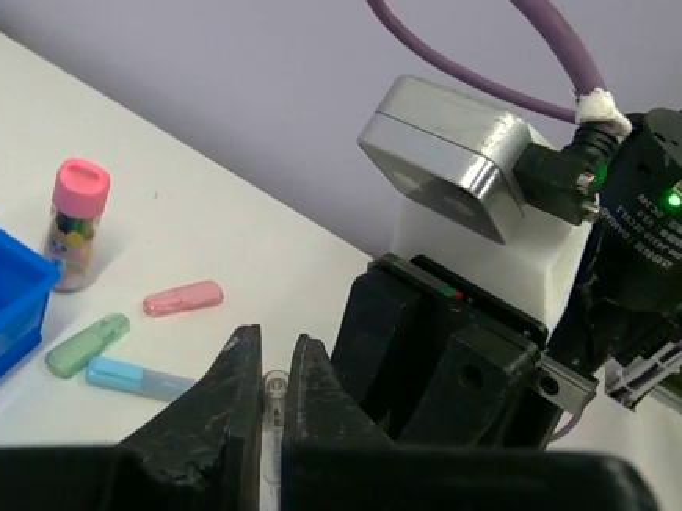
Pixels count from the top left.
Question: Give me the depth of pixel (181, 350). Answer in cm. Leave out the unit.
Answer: 56.5

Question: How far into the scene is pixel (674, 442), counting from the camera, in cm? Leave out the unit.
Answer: 82.7

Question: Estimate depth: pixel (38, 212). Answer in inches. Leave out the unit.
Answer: 23.8

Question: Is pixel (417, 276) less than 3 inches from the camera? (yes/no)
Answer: no

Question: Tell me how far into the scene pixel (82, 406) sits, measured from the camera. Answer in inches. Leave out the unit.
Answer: 18.8

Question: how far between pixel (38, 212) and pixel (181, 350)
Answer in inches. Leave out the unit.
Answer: 8.2

